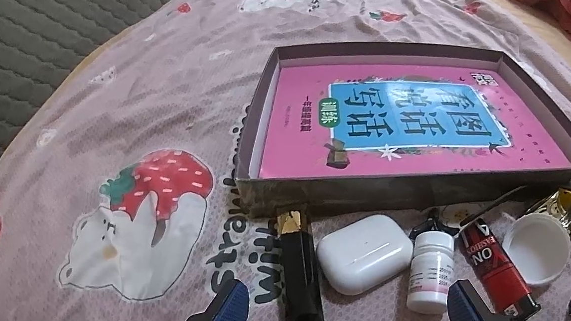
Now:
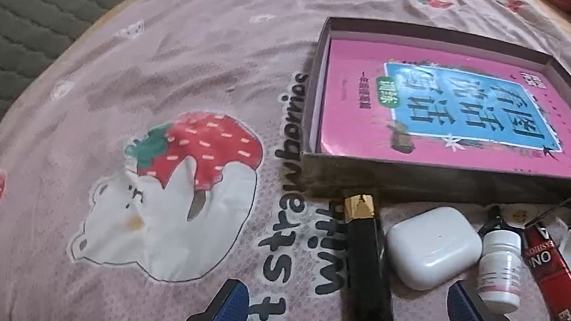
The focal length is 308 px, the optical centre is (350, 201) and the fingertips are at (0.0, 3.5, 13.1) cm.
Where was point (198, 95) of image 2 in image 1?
[162, 134]
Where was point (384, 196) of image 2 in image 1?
[319, 211]
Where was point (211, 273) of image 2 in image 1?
[169, 290]
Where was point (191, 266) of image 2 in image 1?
[155, 285]
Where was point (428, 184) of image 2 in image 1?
[363, 195]
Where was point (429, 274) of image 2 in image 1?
[359, 280]
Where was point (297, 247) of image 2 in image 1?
[239, 262]
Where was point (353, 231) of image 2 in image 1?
[283, 244]
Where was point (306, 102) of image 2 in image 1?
[243, 133]
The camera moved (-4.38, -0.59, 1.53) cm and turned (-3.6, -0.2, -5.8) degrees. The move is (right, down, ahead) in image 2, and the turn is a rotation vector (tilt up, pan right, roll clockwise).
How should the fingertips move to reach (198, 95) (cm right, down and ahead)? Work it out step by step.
In image 1: (162, 134)
Lens distortion: too large to triangulate
Estimated depth ≈ 24.7 cm
Right of the camera ≈ -14.0 cm
Down from the camera ≈ -9.8 cm
From the fingertips = (right, down, depth) − fingertips = (-14.0, -9.8, 24.7) − (0.0, 3.5, 13.1) = (-14.0, -13.3, 11.6) cm
Would the fingertips close on that exact spot? no
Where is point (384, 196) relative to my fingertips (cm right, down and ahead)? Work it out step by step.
In image 1: (319, 211)
Lens distortion: small
Without the rotation = (319, 211) rotated by (3.6, 0.2, 5.8) degrees = (320, 189)
Parallax in x = 320 − 384 = -64 px
Pixels from centre = 320 − 350 = -30 px
Depth = (focal length × move right − pixels from centre × move ahead) / parallax = (308 × (-4.38) − (-30) × 1.53) / (-64) = (-1349.04 − (-45.9)) / (-64) = -1303.14 / (-64) = 20.4 cm
Right of the camera = (x − centre x) × depth / focal length = (384 − 350) × 20.4 / 308 = 2.3 cm
Down from the camera = (y − centre y) × depth / focal length = (196 − 201) × 20.4 / 308 = -0.3 cm
From the fingertips = (right, down, depth) − fingertips = (2.3, -0.3, 20.4) − (0.0, 3.5, 13.1) = (2.3, -3.8, 7.3) cm
Would the fingertips close on that exact spot? no
